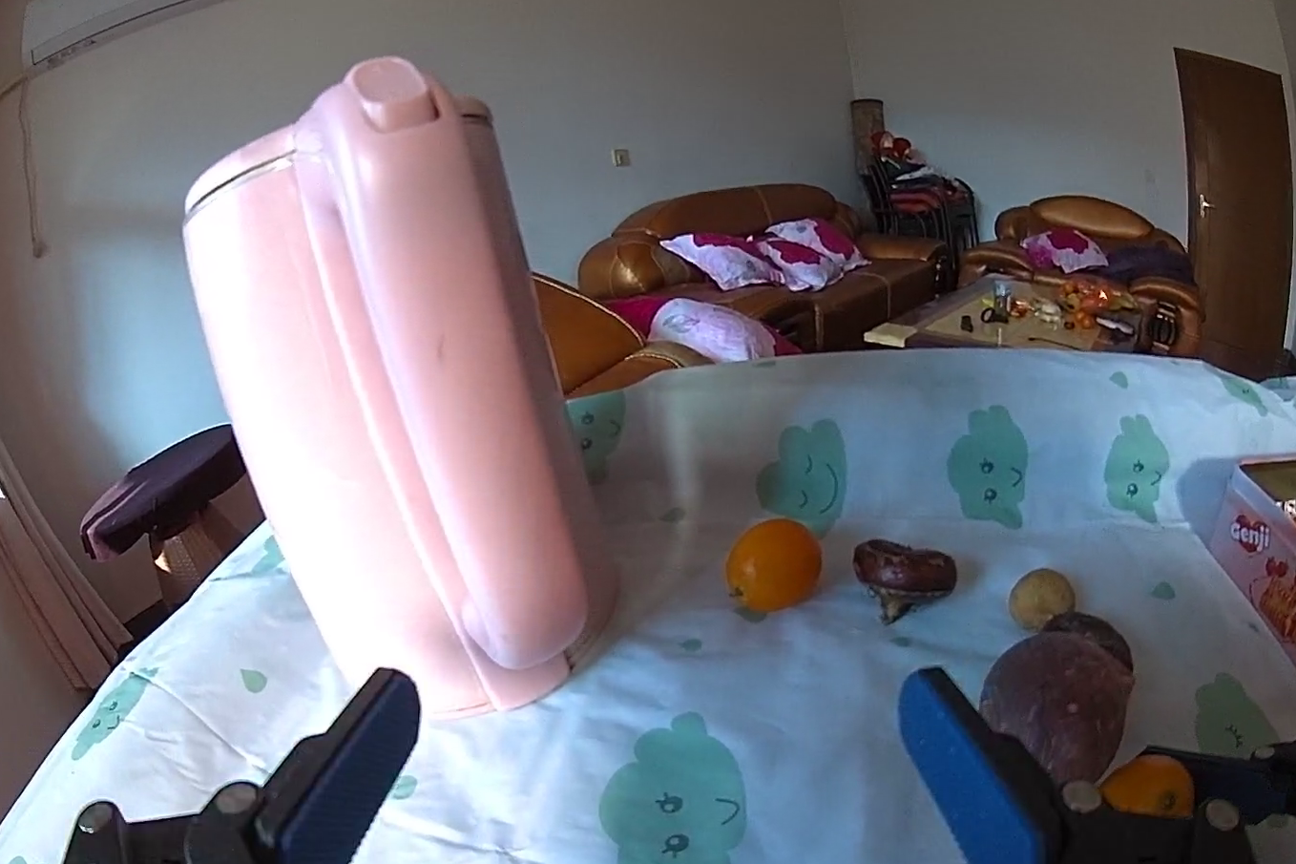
If this image were projected onto a thin screen and watched from behind the screen, would the orange at [777, 559] appear to the left or right of the dark shrivelled fruit at [1057, 692]?
right

Is there more horizontal room between the dark shrivelled fruit at [1057, 692] and the right edge of the photo than between it and the left edge?
no

To shift a zoomed-in viewing window from the orange at [777, 559] over to the tall pink kettle, would the window move right or left?
left

If the photo were a map with north at the top, would the tall pink kettle be south of the orange at [777, 559]?
no

